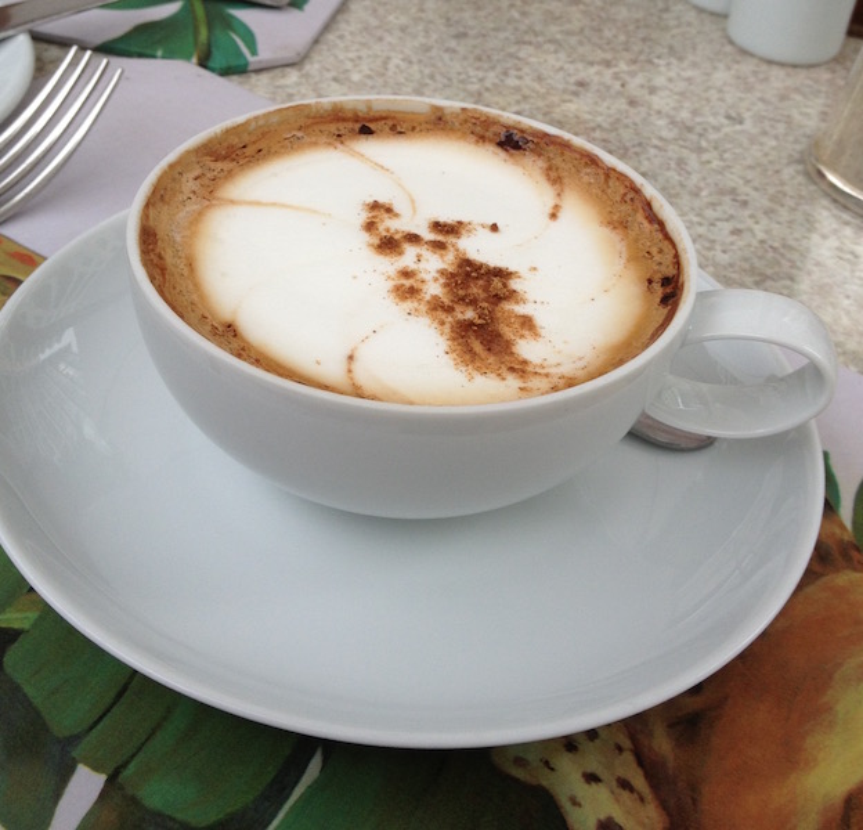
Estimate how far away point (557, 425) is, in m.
0.212
